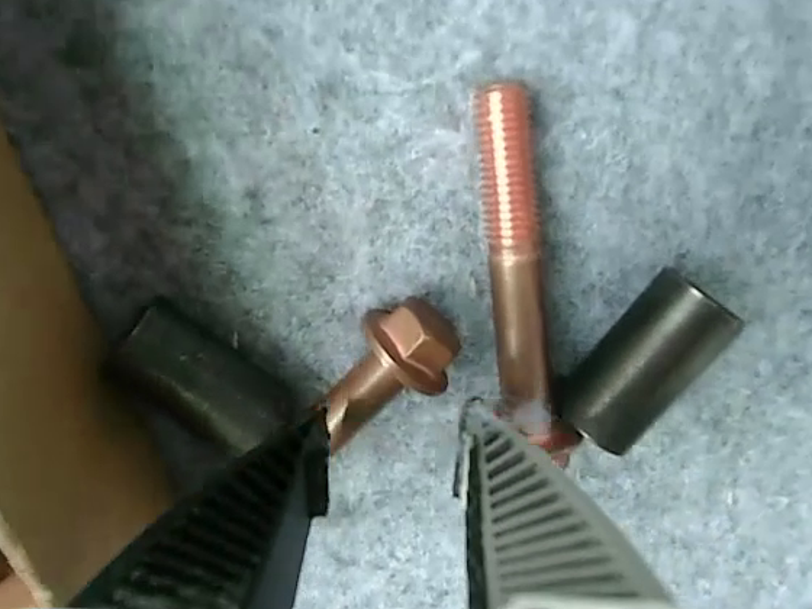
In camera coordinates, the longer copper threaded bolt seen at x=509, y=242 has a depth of 11 centimetres.
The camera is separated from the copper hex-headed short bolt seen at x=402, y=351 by 12 centimetres.
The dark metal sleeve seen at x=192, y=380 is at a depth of 12 centimetres.
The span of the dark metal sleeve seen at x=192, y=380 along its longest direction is 3 centimetres.
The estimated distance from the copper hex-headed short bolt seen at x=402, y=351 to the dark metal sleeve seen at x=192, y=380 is 4 centimetres.
